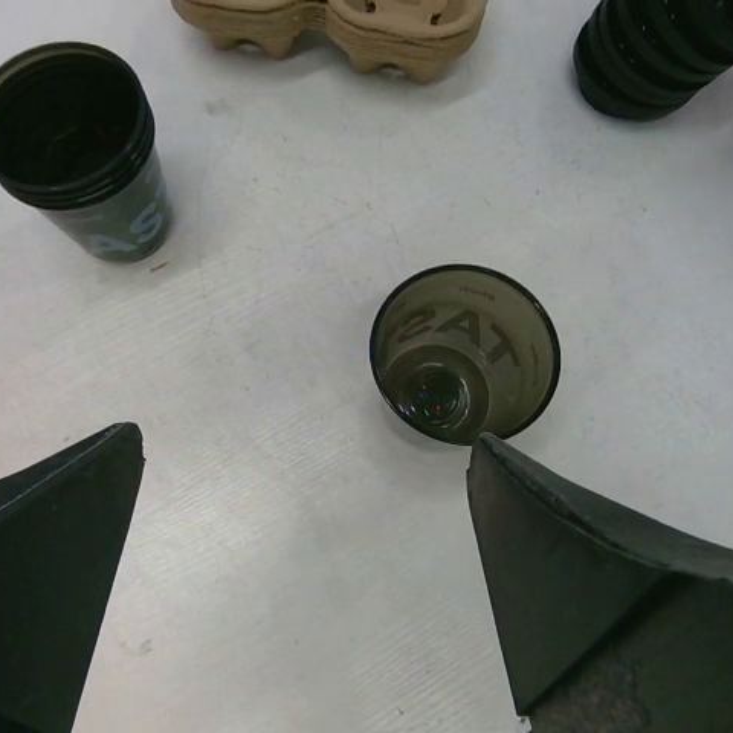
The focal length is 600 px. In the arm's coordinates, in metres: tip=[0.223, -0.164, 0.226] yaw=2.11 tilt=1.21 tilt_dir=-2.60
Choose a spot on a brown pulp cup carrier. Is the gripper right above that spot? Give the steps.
Brown pulp cup carrier: pixel (419, 37)
Where the gripper would land: (317, 518)
Error right in the picture: about 0.060 m
Error up in the picture: about 0.285 m
Picture right, in the arm's axes = (cos(yaw), sin(yaw)) = (cos(2.11), sin(2.11)) = (-0.513, 0.858)
Picture up, in the arm's axes = (-sin(yaw), cos(yaw)) = (-0.858, -0.513)
Move = error right * picture right + error up * picture up = 0.060 * (-0.513, 0.858) + 0.285 * (-0.858, -0.513) = (-0.275, -0.095) m
Goal = tip + move = (0.223, -0.164) + (-0.275, -0.095) = (-0.052, -0.259) m
Distance to move = sqrt((-0.275)^2 + (-0.095)^2) = 0.291 m
Lined up (within 0.02 m)? 0.291 >= 0.02, so no
